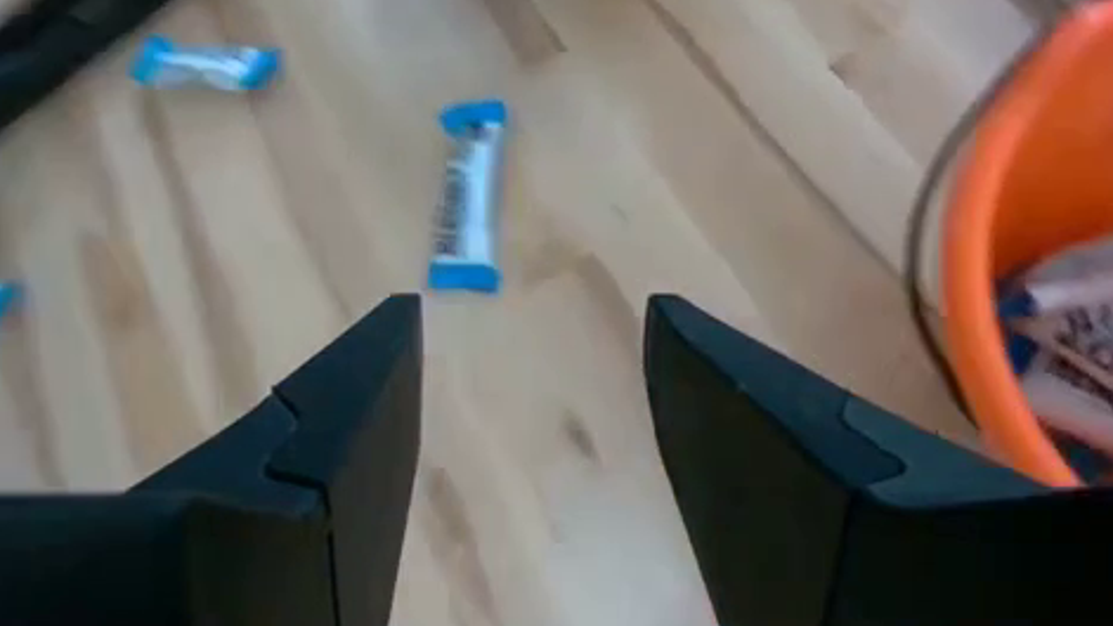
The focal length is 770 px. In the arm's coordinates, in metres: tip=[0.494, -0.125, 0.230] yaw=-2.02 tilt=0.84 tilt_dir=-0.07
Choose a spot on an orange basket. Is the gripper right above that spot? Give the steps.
Orange basket: at (1107, 140)
Going straight down, the gripper lands at: (729, 467)
Error right in the image ≈ 0.125 m
Error up in the image ≈ 0.081 m
Image right, in the arm's axes = (cos(yaw), sin(yaw)) = (cos(-2.02), sin(-2.02)) = (-0.434, -0.901)
Image up, in the arm's axes = (-sin(yaw), cos(yaw)) = (0.901, -0.434)
Move = error right × image right + error up × image up = 0.125 × (-0.434, -0.901) + 0.081 × (0.901, -0.434) = (0.019, -0.148) m
New position = tip + move = (0.494, -0.125) + (0.019, -0.148) = (0.513, -0.273) m
Length of the move = √(0.019² + (-0.148)²) = 0.149 m
Lined up (within 0.02 m)? 0.149 ≥ 0.02, so no
